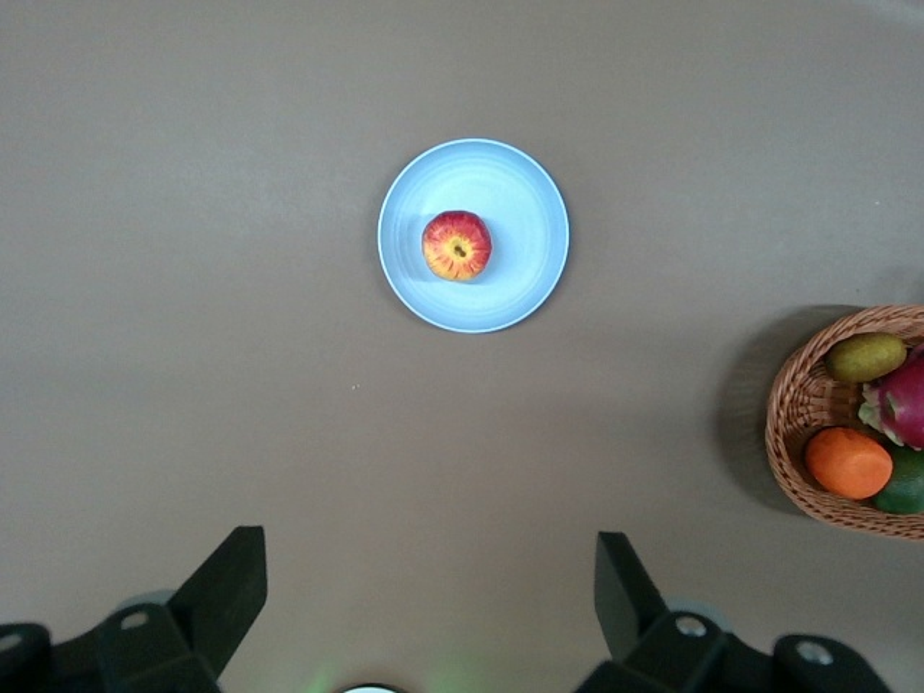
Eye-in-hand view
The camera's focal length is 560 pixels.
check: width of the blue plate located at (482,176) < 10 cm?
No.
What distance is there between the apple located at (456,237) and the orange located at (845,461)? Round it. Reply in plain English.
About 46 cm, straight-line.
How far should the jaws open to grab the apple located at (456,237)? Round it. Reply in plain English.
Around 7 cm, I'd say.
